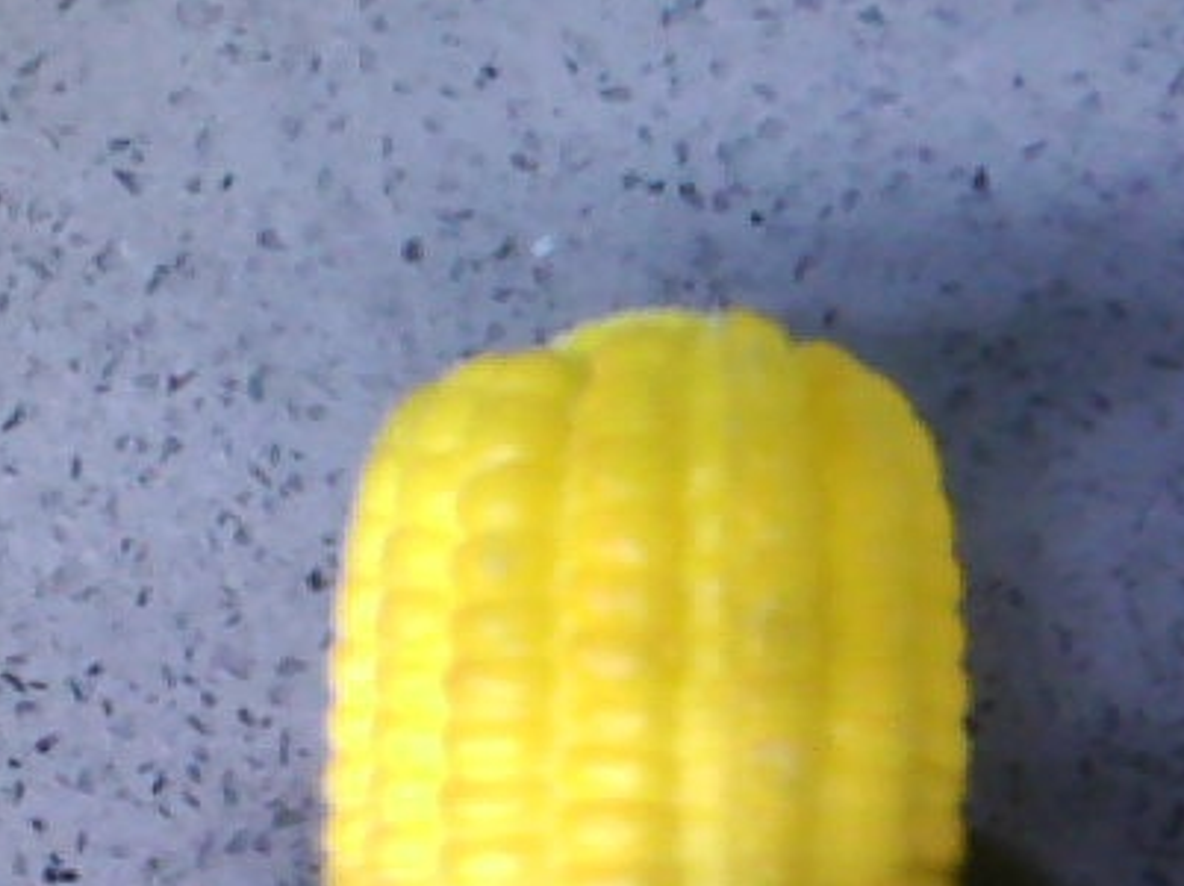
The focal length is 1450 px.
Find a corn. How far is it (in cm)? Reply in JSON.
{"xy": [649, 766], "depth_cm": 10.0}
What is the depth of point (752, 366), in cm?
10.8
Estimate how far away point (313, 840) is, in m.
0.143
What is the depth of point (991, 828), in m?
0.144
